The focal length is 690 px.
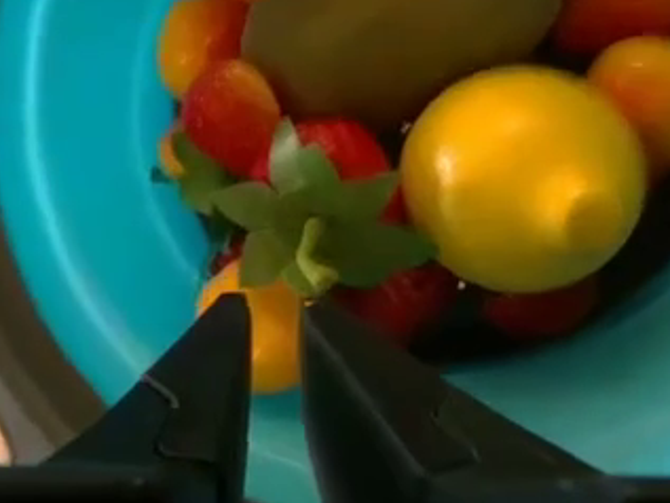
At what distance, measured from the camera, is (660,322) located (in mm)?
141

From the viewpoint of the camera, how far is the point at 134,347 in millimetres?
155

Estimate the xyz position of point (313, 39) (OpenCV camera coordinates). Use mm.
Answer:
(-5, -44, 141)

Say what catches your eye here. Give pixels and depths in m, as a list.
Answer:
- strawberry (313, 174): 0.129 m

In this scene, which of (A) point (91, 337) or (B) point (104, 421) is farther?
(A) point (91, 337)

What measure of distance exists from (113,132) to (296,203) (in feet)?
0.236

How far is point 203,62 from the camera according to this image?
0.170 m

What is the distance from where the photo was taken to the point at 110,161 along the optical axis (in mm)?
174

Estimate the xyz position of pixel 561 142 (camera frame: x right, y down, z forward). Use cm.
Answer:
(3.8, -1.9, 12.5)

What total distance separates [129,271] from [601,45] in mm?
118

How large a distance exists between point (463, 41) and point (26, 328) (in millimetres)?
110

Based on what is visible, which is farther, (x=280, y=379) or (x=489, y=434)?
(x=280, y=379)

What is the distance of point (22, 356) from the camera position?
0.139 m

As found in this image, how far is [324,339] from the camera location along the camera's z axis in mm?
91

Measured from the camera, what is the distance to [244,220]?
0.455ft

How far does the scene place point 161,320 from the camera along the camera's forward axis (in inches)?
6.43

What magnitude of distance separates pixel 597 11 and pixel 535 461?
114 mm

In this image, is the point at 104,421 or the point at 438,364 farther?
the point at 438,364
